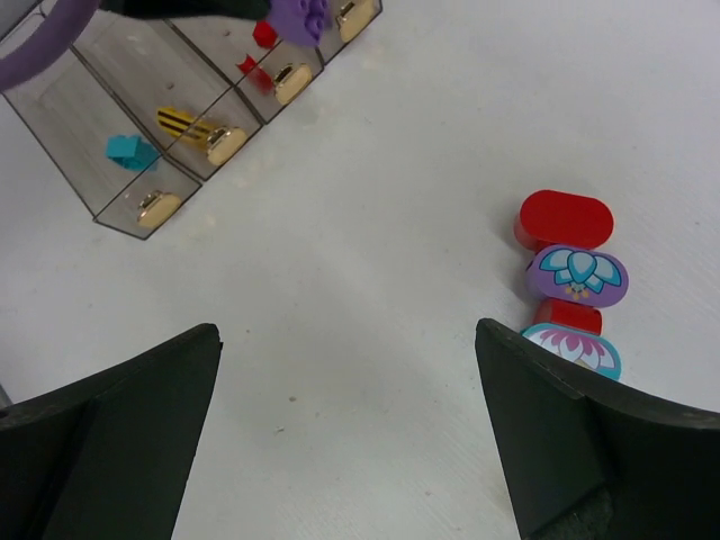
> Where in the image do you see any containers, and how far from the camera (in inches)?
column 68, row 129, 18.2 in
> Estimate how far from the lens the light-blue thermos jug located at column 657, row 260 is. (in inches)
I can't answer that: there isn't a light-blue thermos jug in the photo.
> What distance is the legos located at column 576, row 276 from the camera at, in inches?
The legos located at column 576, row 276 appears at a camera distance of 11.9 in.
